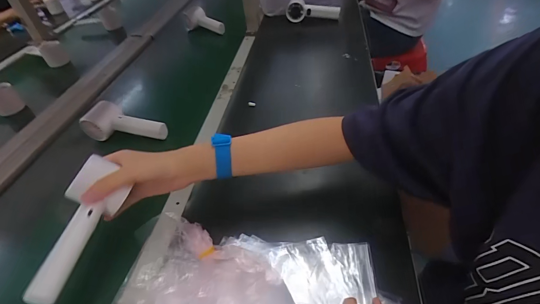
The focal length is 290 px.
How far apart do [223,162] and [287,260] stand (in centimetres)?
14.6

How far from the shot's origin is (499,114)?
0.766 ft

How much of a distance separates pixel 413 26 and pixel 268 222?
102.5 cm

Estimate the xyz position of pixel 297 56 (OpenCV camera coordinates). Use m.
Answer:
(0.084, -0.295, 0.909)

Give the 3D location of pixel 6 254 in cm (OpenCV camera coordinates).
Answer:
(-37.8, 14.7, 42.1)

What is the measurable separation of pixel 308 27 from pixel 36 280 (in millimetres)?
809

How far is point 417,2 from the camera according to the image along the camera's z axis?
3.434 ft

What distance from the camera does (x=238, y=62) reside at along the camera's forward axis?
0.70m

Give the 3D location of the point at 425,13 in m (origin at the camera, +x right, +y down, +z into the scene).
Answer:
(0.578, -0.513, 1.089)

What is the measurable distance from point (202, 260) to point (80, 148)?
38.7cm

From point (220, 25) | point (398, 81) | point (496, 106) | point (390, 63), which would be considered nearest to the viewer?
point (496, 106)

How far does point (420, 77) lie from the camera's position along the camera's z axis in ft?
3.02

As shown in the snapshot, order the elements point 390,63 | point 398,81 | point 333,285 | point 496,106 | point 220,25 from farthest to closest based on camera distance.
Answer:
1. point 390,63
2. point 398,81
3. point 220,25
4. point 333,285
5. point 496,106

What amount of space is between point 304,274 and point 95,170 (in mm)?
275

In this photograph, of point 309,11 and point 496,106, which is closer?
point 496,106

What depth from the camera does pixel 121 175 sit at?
1.124ft

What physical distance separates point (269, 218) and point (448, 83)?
303 mm

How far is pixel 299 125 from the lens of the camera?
15.18 inches

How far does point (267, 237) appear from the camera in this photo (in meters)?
0.45

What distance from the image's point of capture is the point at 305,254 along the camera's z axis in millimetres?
364

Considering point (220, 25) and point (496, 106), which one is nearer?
point (496, 106)

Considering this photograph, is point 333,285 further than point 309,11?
No

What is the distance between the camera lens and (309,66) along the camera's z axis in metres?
0.98
